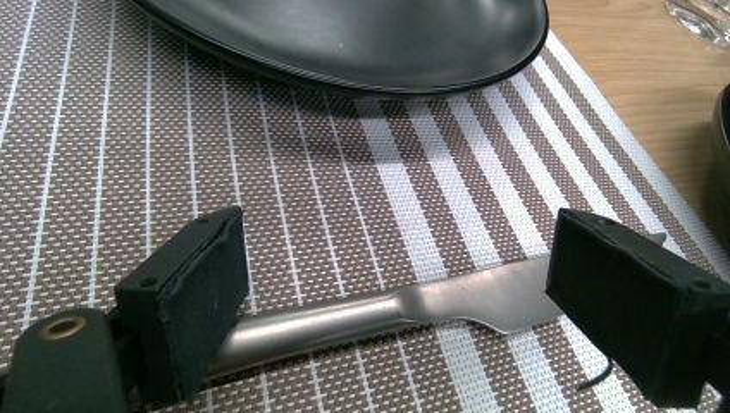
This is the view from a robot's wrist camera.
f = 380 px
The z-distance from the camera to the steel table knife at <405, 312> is 10.9 cm.
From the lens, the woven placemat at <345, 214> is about 12.5 cm away.
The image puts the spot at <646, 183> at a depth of 17.7 cm.
